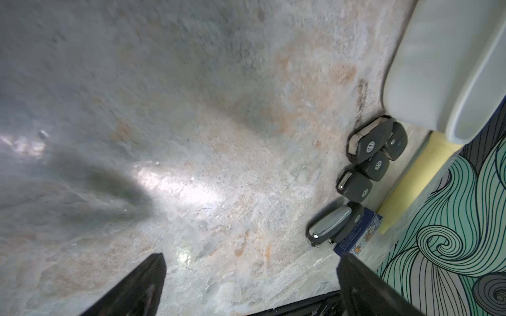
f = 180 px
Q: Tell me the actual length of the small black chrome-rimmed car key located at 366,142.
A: Approx. 64 millimeters
